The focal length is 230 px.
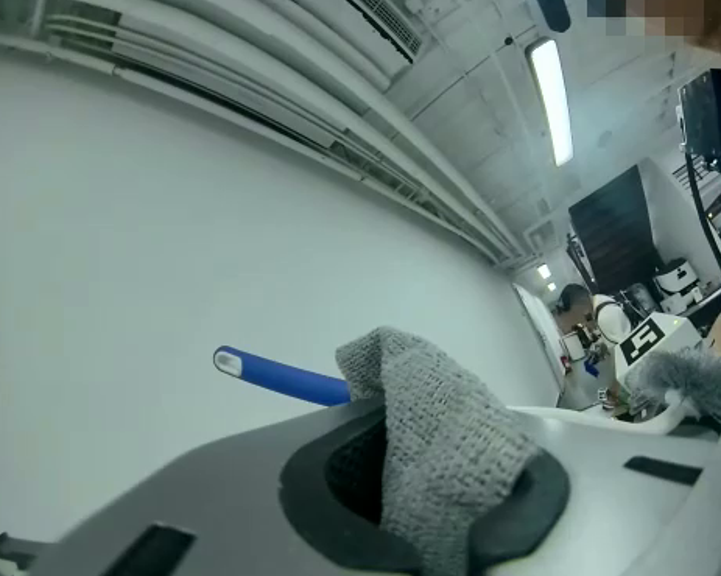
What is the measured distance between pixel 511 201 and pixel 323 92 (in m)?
2.387

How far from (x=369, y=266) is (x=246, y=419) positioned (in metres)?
0.831

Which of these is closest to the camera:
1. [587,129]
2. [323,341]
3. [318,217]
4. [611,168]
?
[323,341]

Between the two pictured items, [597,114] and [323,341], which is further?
[597,114]

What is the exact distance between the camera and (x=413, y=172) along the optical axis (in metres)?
1.393

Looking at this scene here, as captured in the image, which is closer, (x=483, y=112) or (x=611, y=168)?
(x=483, y=112)

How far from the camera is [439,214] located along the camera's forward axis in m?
1.994

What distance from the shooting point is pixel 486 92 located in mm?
1200

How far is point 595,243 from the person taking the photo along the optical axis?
8.013 feet

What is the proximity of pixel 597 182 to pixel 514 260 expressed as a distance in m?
1.645

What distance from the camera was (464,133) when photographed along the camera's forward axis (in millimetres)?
1520

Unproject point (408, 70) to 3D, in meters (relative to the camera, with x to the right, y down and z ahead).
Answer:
(0.229, -1.335, 1.099)

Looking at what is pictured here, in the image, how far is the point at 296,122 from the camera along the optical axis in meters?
1.090

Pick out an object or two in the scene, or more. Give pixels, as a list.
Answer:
- cloth (435,428)

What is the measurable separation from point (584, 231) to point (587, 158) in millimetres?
1343

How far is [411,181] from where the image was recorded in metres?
1.621

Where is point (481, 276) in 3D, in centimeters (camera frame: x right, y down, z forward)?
(136.4, -12.8, 241.2)

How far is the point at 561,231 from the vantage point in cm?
273.6
